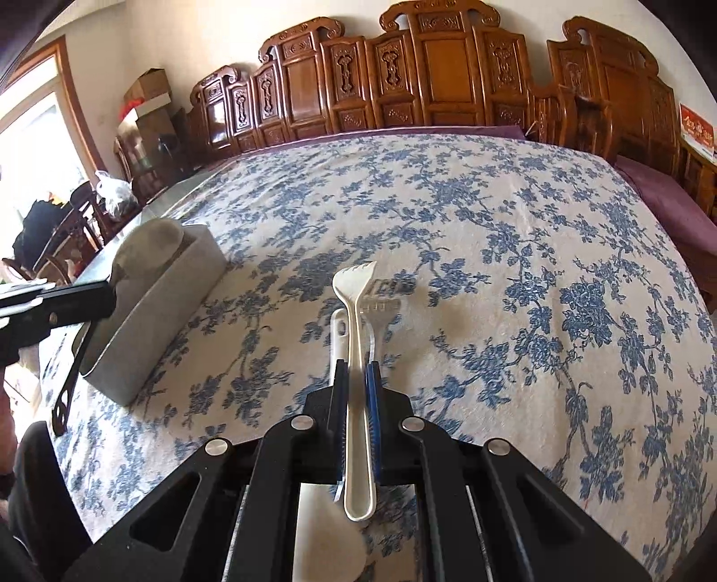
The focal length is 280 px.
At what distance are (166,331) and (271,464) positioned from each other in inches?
8.69

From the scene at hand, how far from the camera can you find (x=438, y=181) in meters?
0.320

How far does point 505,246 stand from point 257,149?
5.203 ft

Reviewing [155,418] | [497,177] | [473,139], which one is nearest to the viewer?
[155,418]

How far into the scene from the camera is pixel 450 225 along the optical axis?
249mm

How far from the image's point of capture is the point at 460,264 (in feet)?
0.694

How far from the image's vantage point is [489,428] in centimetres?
12.4

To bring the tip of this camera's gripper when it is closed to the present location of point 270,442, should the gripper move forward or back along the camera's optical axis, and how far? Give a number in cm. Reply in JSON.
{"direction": "back", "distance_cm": 6.1}

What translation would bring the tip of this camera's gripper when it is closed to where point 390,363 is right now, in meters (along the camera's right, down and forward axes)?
(0.019, 0.001, 0.036)

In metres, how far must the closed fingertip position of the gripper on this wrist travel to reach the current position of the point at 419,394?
0.042

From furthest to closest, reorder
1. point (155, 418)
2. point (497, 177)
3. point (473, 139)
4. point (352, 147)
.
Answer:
point (352, 147) → point (473, 139) → point (497, 177) → point (155, 418)

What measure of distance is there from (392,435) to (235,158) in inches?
66.35

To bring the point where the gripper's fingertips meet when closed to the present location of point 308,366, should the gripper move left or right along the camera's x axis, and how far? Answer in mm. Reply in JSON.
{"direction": "left", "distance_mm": 33}

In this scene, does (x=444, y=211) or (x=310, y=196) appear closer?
(x=444, y=211)

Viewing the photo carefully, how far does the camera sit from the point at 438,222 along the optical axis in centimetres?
25.7

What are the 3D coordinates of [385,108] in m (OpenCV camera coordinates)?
(0.123, -0.847, 0.988)

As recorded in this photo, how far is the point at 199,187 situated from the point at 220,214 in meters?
0.335

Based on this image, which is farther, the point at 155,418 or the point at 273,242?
the point at 273,242

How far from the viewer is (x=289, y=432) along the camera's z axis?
0.073 metres

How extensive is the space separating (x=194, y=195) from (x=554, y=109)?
963mm

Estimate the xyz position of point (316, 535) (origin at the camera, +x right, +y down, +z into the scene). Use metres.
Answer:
(-0.021, 0.119, 0.102)

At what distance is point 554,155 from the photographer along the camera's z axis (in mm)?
351

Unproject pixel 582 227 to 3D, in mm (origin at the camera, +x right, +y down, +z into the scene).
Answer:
(239, -80, 212)

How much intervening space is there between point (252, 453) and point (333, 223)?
0.857 feet

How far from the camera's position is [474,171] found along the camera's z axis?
1.073 ft

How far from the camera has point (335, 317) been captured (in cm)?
18.4

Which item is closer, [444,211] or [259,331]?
[259,331]
